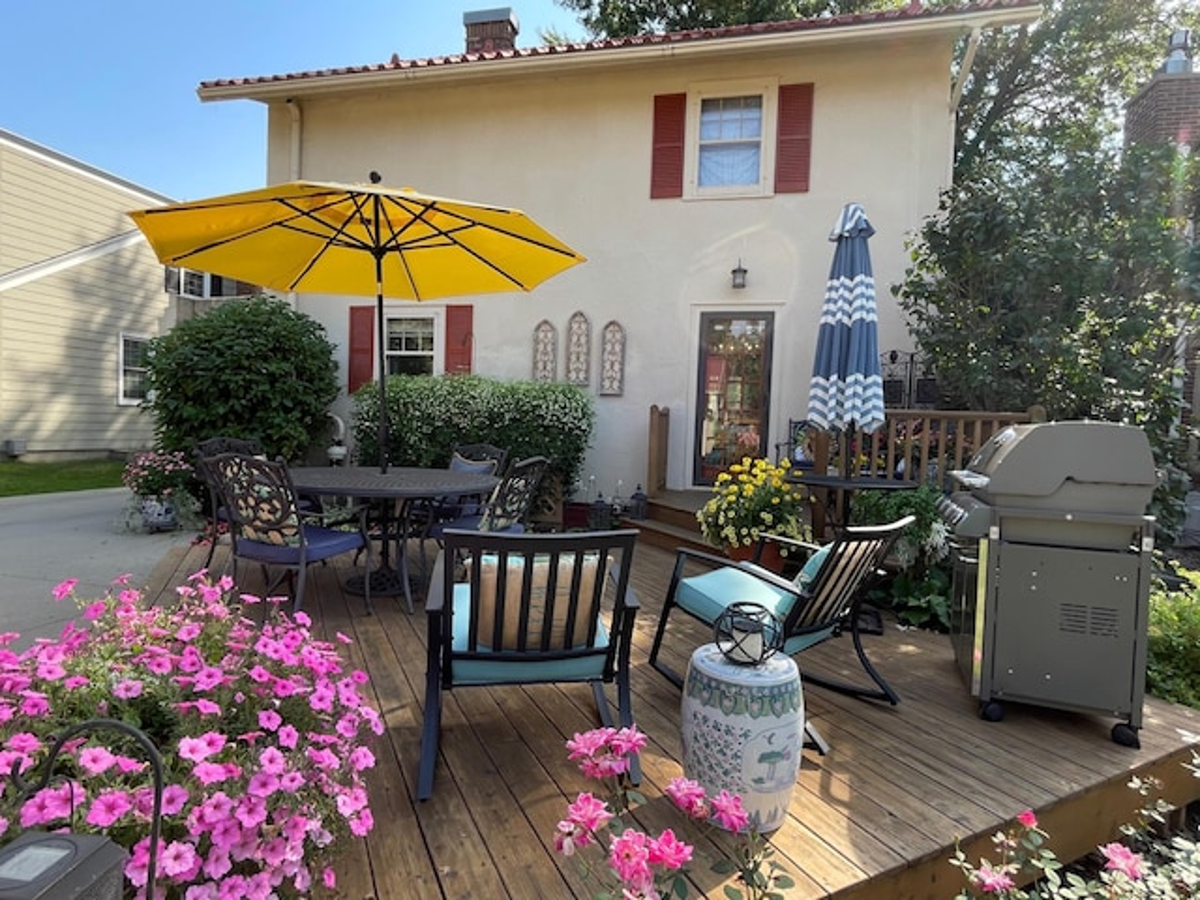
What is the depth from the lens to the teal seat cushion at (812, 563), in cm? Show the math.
Opposite edges: (832, 542), (799, 588)
True span across the line of sight ≈ 22.7 cm
Span in pixels = sqrt((832 - 799)^2 + (588 - 542)^2) = 57 px
Focal length ≈ 630 px
Distance = focal length * true span / span in pixels = 630 * 22.7 / 57 = 250.9 cm
